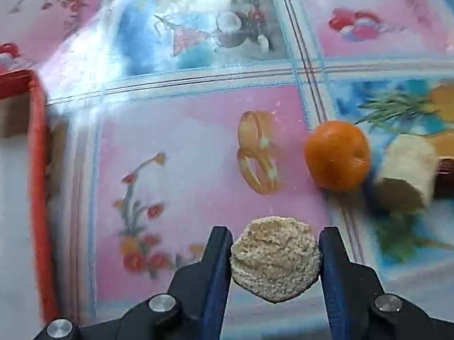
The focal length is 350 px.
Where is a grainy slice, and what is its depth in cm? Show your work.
Pixel: (274, 255)
Edges: (230, 259), (320, 259)
Size in the image = 320 − 230 = 90 px
True size ≈ 2.8 cm
Distance = focal length × true size ÷ size in the image = 350 × 2.8 ÷ 90 = 10.9 cm
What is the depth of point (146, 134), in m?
0.20
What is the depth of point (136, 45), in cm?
23.7
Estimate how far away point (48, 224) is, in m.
0.17
